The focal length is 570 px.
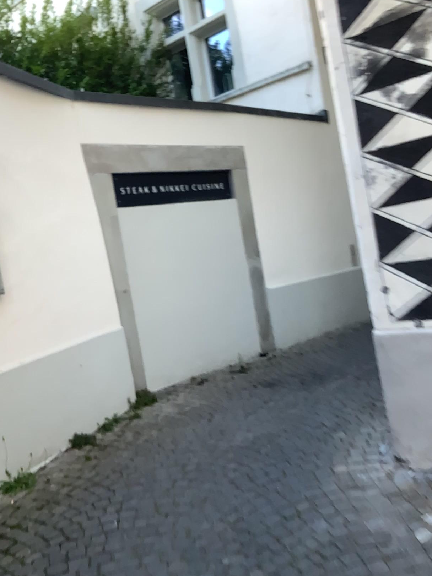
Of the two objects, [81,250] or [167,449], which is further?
[81,250]

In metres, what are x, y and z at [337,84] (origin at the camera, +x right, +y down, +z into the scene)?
(0.58, -0.96, 2.70)

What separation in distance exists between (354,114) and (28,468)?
2.62 meters

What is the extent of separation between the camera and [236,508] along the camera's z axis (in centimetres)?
263

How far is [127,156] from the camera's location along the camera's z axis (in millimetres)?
4818

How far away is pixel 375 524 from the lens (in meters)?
2.37

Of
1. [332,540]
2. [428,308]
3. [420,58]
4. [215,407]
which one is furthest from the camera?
[215,407]

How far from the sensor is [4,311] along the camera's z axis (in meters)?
3.36

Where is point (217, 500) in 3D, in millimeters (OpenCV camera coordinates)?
(8, 988, 2724)

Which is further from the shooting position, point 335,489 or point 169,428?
point 169,428

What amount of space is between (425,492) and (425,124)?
1.60 meters

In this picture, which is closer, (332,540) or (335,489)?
(332,540)

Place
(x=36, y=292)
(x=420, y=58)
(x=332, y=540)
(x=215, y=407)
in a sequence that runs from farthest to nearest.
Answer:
(x=215, y=407) > (x=36, y=292) > (x=420, y=58) > (x=332, y=540)

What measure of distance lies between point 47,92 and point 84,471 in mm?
2690

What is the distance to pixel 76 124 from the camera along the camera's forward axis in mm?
4429

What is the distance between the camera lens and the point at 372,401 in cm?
373

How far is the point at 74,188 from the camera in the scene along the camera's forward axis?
4309mm

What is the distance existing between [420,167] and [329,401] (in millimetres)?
1862

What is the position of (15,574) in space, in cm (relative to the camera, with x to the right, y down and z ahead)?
(-81, 116, 235)

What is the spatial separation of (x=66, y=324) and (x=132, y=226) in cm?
122

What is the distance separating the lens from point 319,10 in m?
2.68

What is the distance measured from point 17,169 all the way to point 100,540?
234 centimetres

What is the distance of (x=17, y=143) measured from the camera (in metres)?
3.74
